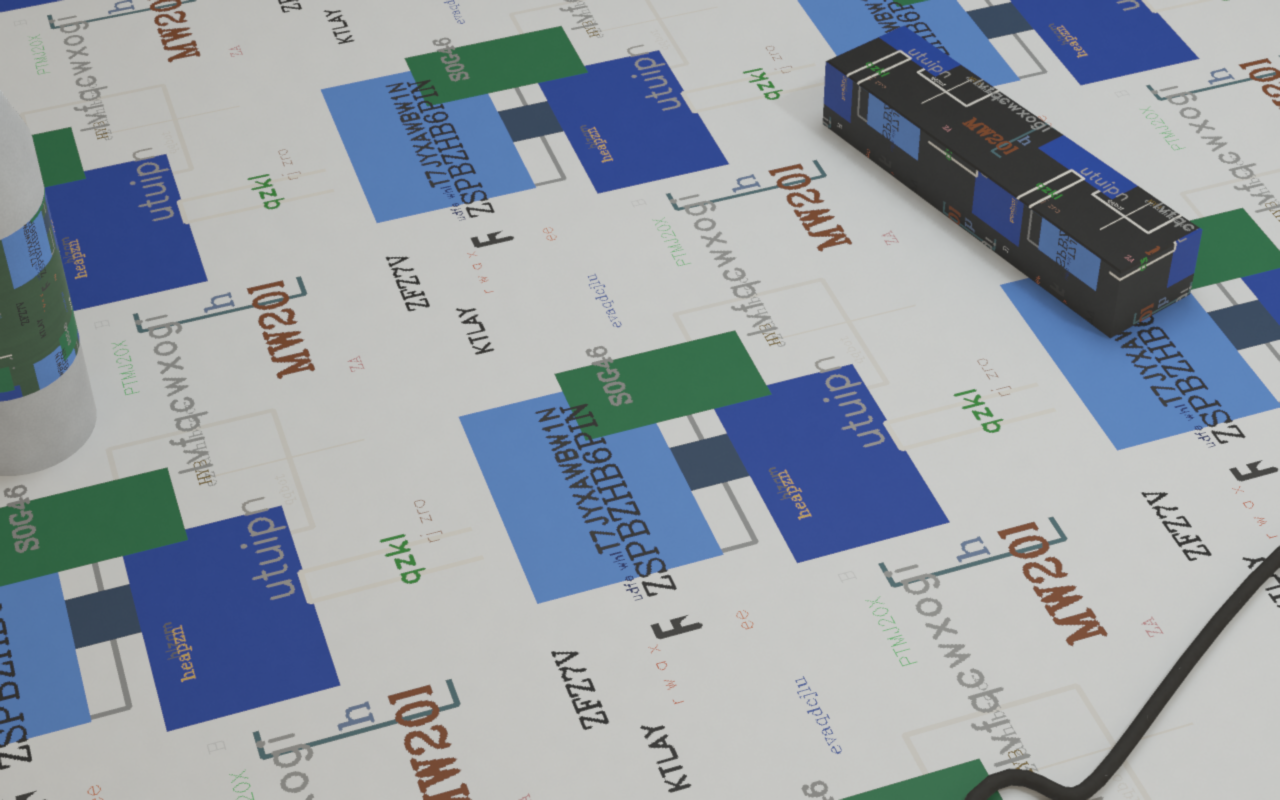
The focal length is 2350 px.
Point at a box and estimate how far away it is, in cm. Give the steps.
Pixel: (1011, 180)
Edge pixels: (837, 56), (1178, 300)
Size in pixels = √((1178 − 837)² + (300 − 56)²) = 419 px
Actual size ≈ 19.4 cm
Depth = focal length × actual size / size in pixels = 2350 × 19.4 / 419 = 108.8 cm
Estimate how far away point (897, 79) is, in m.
1.06
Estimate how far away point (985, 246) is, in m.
1.03
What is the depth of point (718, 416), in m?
0.95
